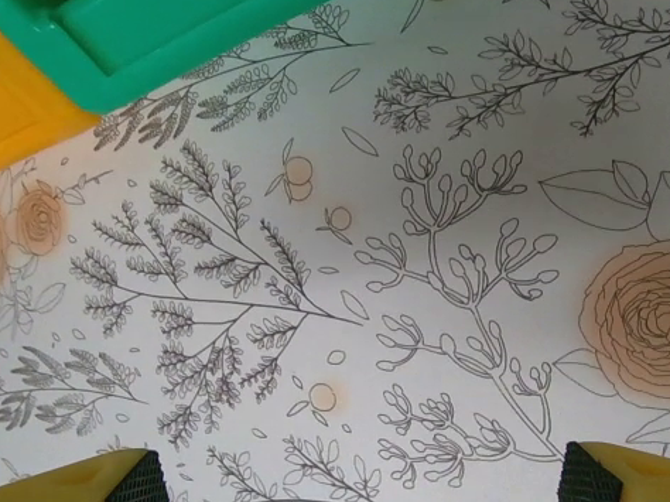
depth check: the point at (320, 194) beyond the point at (597, 239)? Answer: yes
Does the point at (20, 157) appear deeper in the image than the floral table @ (465, 277)? Answer: yes
farther from camera: the point at (567, 463) or the point at (420, 341)? Answer: It would be the point at (420, 341).
Which one is less deep in the scene, the point at (84, 304) or the point at (530, 464)? Answer: The point at (530, 464) is the nearer one.
Compute the norm of the vector from the floral table @ (465, 277) to the point at (597, 239). In cm, please. Answer: approx 3.4 centimeters
how far the point at (320, 194) from the point at (567, 463)
In cm, please. Answer: Best guess: 10.2 centimeters.
